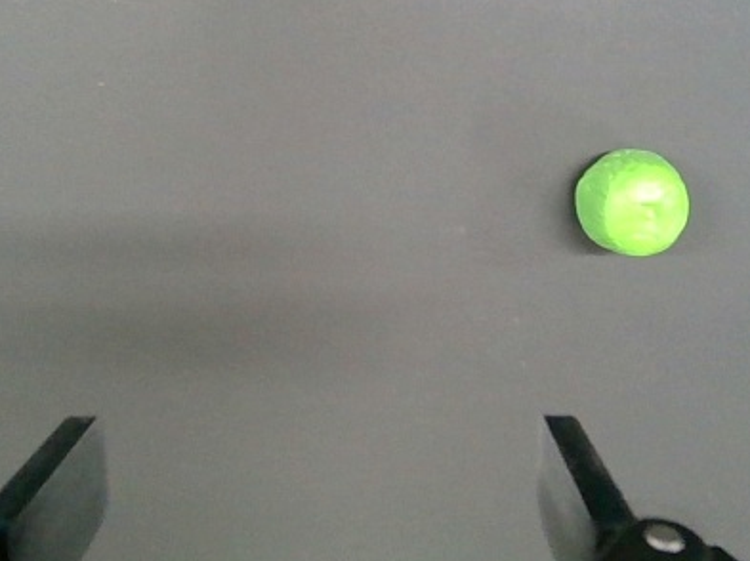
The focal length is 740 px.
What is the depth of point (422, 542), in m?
0.626
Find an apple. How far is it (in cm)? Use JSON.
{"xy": [632, 201], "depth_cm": 50.1}
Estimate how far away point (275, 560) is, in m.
0.629
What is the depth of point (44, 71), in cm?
55.0
